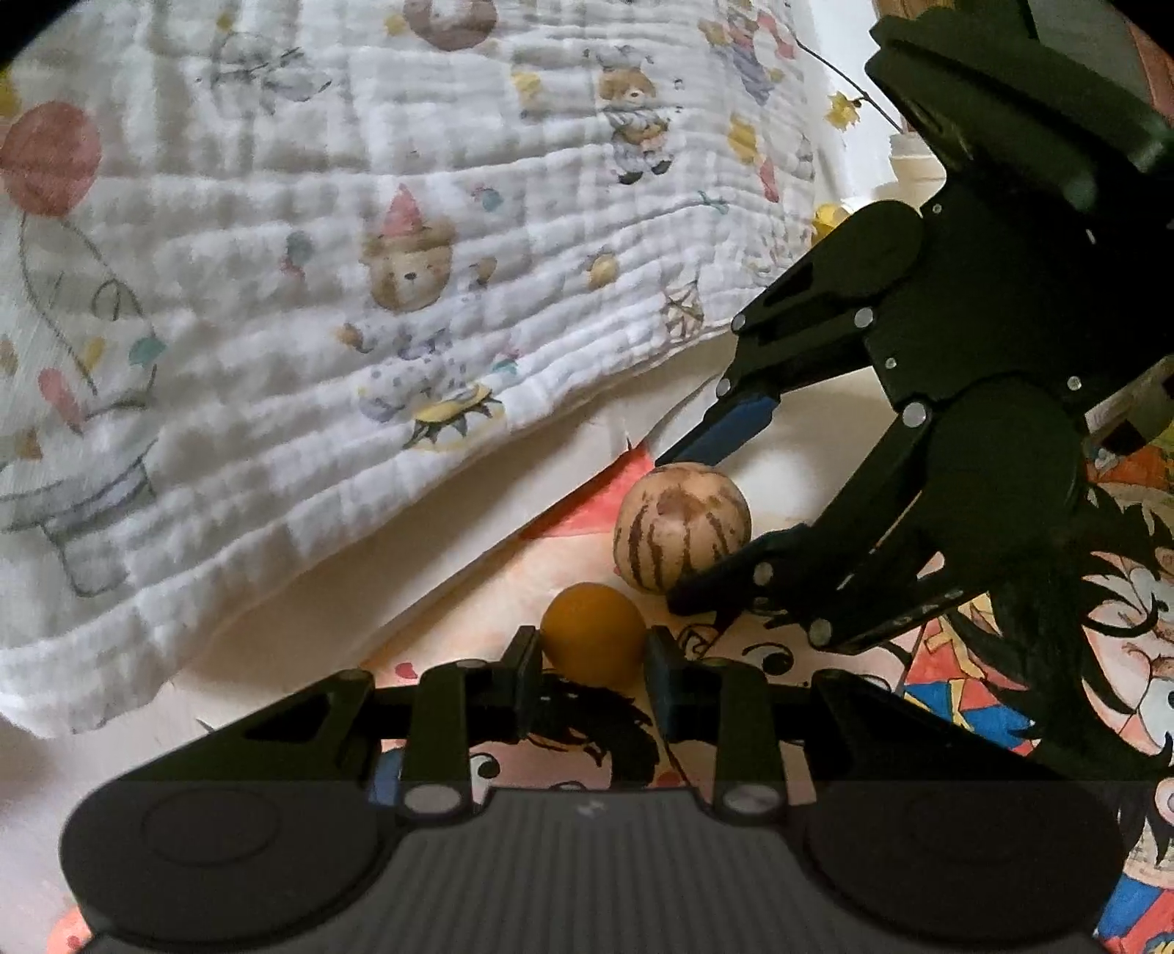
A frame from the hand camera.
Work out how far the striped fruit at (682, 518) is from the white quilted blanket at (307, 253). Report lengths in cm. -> 14.1 centimeters
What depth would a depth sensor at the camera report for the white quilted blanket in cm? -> 10.5 centimeters
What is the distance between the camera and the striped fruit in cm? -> 18.4 centimeters
